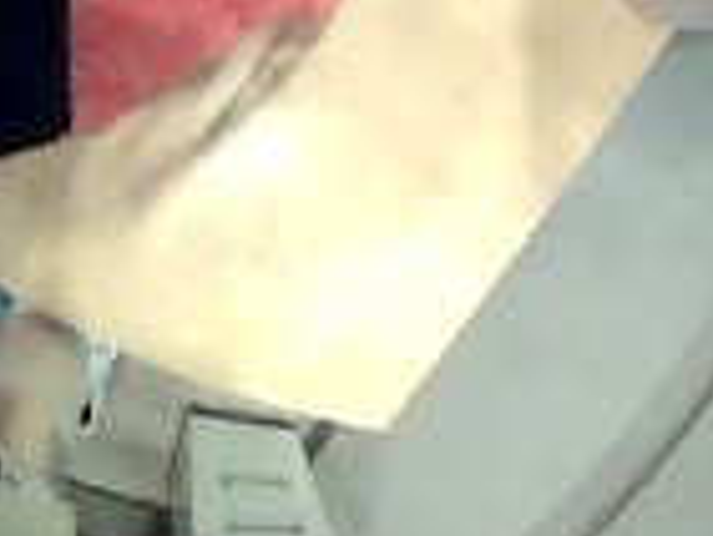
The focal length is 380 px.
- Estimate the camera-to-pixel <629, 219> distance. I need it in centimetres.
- About 68.8 centimeters from the camera.
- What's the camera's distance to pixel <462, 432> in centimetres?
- 86.5 centimeters, roughly.
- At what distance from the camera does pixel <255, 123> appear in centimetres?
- The camera is 25.6 centimeters from pixel <255, 123>.
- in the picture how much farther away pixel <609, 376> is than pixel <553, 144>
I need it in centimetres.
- That's about 29.4 centimeters.
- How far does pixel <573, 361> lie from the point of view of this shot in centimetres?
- I'd say 69.3 centimeters.
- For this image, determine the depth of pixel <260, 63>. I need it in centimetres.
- About 23.9 centimeters from the camera.
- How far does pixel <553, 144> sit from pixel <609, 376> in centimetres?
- They're about 54.1 centimeters apart.
